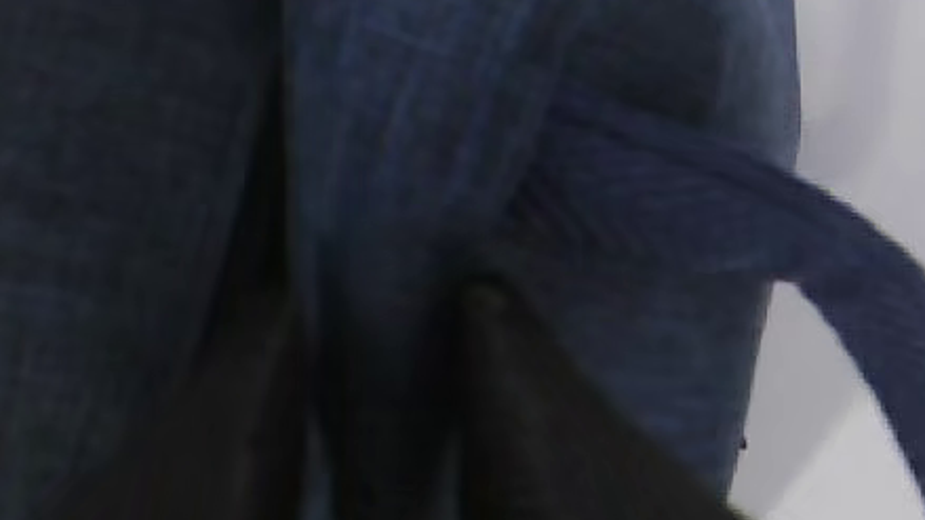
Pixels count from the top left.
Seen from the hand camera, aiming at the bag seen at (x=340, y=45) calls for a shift up.
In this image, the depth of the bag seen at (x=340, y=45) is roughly 108 millimetres.
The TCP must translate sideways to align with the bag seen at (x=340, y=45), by 3 millimetres left.
